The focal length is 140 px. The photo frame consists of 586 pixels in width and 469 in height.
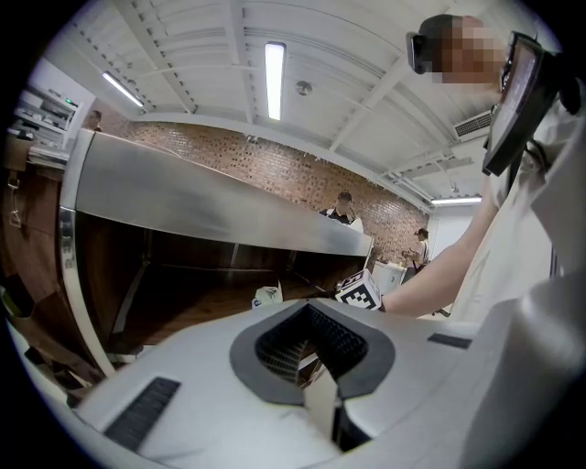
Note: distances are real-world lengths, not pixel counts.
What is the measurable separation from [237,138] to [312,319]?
3.01 m

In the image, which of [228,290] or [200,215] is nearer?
[200,215]

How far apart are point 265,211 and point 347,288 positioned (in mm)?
201

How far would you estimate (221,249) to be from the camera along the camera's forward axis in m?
0.55

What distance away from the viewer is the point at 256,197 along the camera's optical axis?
18.2 centimetres

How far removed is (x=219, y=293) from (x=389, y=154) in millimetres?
3043

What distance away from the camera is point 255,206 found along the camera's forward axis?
18.4 cm

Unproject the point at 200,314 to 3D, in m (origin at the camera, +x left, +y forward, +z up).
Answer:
(0.241, 0.277, -0.208)

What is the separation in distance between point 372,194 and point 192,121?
159.79 inches

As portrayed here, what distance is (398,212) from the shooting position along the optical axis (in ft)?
9.22

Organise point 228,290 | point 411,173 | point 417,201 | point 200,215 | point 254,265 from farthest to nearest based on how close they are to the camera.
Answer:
point 417,201 > point 411,173 > point 254,265 > point 228,290 > point 200,215

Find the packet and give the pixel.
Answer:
(266, 297)

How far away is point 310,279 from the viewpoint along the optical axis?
2.350ft

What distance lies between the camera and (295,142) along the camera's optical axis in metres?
2.36

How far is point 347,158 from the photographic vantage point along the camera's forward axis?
2.52 m

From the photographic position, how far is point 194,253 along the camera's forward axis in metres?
0.48

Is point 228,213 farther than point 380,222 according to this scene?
No

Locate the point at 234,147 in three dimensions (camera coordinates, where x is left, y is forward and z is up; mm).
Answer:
(1147, 2211, 1572)
